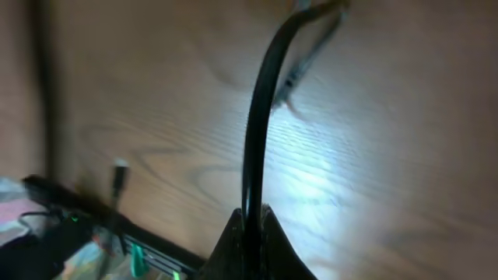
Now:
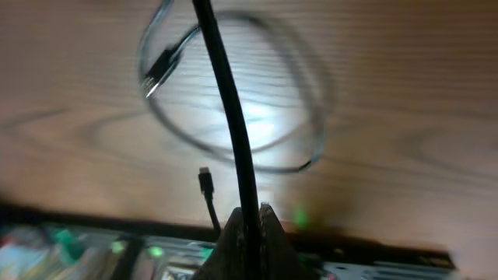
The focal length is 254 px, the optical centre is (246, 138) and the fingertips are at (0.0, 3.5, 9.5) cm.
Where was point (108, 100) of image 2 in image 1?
[216, 153]
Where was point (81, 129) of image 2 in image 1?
[189, 170]
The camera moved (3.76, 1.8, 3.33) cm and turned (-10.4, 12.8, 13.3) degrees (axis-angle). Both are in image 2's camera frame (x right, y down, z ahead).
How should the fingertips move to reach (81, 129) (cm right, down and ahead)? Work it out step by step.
Same point in image 1: (189, 170)
Lens distortion: small
With the camera's turn undone = (189, 170) rotated by (10.4, -12.8, -13.3) degrees = (131, 145)
Shift in x = 131 - 81 = 50 px
Pixels from centre = 131 - 246 = -115 px
Depth = (focal length * move right - pixels from centre * move ahead) / shift = (254 * 3.76 - (-115) * 3.33) / 50 = (955.04 - (-382.95)) / 50 = 1337.99 / 50 = 26.8 cm
Right of the camera ≈ -17.7 cm
Down from the camera ≈ -1.0 cm
From the fingertips = (right, down, depth) - fingertips = (-17.7, -1.0, 26.8) - (0.0, 3.5, 9.5) = (-17.7, -4.5, 17.3) cm
Between the fingers? no
